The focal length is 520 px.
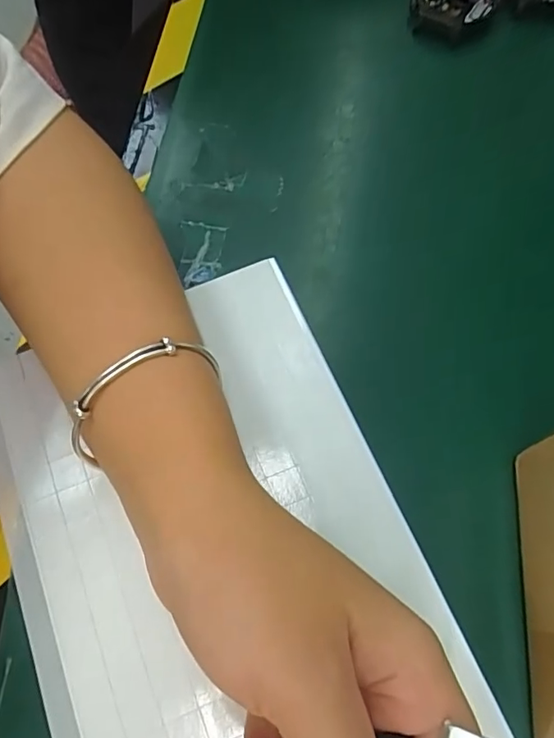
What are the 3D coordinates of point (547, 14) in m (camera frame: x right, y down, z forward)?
(0.165, -0.216, 0.347)

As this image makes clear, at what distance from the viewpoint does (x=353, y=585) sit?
0.484 ft

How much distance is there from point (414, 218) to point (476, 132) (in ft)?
0.330

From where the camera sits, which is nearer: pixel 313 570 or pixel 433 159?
pixel 313 570

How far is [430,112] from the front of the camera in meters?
0.440

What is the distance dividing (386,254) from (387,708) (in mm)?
515

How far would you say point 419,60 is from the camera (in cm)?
37.4

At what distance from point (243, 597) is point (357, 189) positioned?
1.542 feet

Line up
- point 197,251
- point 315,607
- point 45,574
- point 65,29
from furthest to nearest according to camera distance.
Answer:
point 65,29 → point 197,251 → point 45,574 → point 315,607

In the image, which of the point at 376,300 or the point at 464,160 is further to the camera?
the point at 376,300

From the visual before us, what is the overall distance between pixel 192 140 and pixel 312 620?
0.894ft

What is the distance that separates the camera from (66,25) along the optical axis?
595mm

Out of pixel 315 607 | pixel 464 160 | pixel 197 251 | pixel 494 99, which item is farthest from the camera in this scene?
pixel 464 160

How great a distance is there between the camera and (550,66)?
439mm

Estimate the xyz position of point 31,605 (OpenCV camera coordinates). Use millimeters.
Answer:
(-107, 103, 213)

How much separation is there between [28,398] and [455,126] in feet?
1.350

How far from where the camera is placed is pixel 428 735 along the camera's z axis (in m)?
0.142

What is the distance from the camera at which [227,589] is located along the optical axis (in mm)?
136

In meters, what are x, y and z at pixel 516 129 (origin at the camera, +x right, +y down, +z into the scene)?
(0.208, -0.208, 0.487)

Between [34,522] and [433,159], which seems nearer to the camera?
[34,522]

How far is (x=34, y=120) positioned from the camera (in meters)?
0.211

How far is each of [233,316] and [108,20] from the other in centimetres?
47.5

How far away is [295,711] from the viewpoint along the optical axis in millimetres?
120
